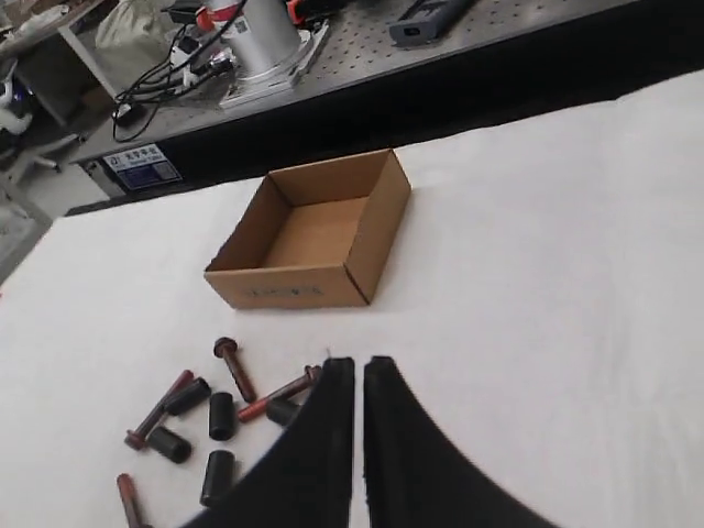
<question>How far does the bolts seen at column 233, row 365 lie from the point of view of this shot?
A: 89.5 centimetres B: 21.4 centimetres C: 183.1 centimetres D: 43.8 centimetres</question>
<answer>D</answer>
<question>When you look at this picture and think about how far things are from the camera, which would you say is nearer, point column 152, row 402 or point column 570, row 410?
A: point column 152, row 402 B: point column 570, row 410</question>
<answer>B</answer>
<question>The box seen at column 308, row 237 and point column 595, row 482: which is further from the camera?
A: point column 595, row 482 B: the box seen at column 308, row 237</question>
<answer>B</answer>
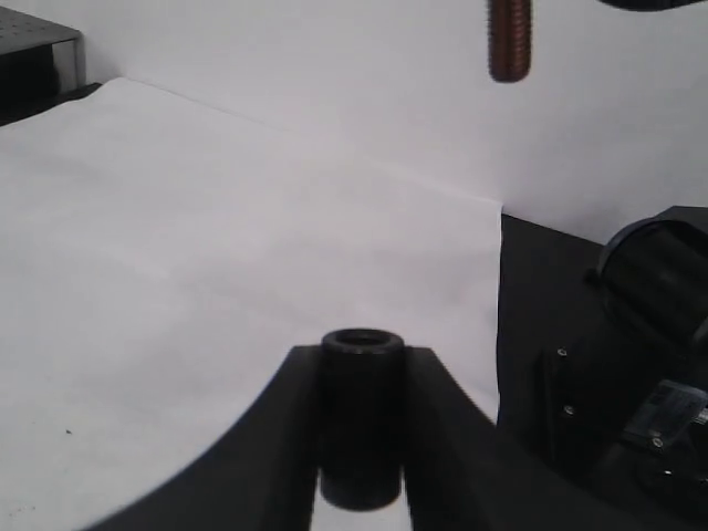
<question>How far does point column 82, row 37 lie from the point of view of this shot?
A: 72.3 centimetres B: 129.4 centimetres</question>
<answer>A</answer>
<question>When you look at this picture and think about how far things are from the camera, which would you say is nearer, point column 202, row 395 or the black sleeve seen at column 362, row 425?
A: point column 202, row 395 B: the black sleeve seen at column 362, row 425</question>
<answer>B</answer>
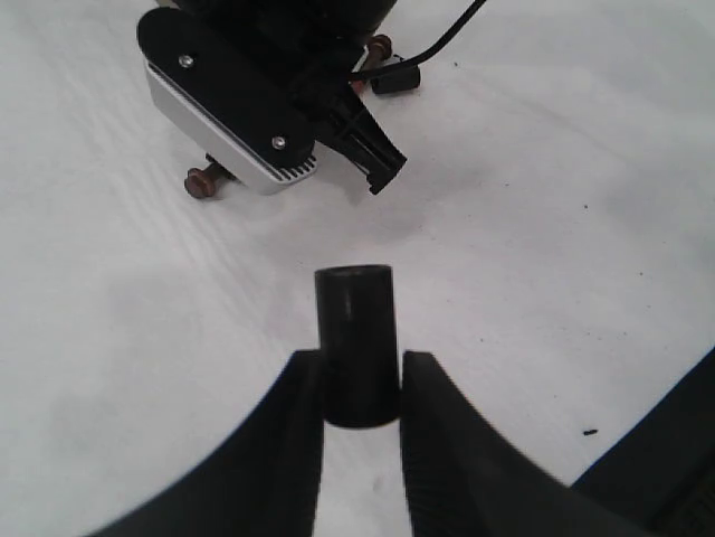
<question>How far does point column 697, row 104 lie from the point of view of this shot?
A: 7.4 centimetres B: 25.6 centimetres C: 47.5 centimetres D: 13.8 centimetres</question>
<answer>C</answer>
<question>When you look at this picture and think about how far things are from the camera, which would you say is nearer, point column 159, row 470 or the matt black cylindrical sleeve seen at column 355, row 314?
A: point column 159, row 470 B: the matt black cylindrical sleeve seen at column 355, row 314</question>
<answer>B</answer>
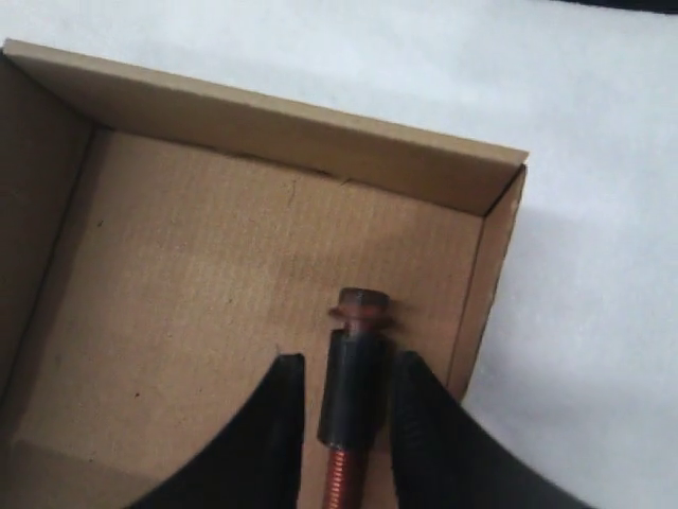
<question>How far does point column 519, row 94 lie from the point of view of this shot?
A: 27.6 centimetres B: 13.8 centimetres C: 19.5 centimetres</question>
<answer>C</answer>
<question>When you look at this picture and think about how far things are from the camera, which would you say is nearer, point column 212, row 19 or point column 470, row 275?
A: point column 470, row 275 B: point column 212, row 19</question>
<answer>A</answer>
